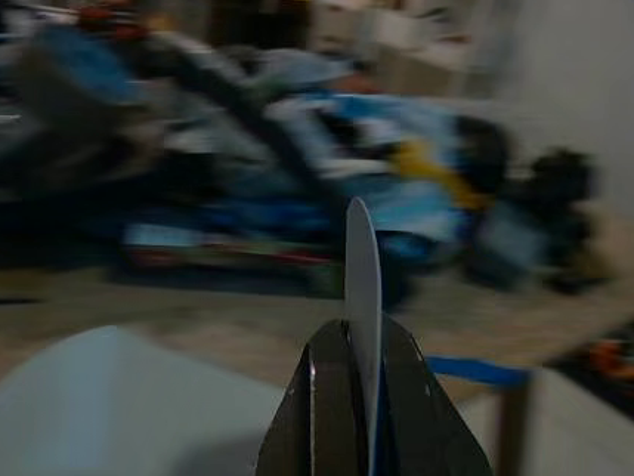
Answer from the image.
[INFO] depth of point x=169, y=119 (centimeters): 40.1
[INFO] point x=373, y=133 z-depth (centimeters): 47.0
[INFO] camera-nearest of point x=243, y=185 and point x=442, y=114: point x=243, y=185
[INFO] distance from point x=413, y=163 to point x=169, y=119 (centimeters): 17.7
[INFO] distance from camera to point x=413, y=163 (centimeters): 44.9
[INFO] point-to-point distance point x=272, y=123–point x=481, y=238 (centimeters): 17.6
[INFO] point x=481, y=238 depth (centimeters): 45.1
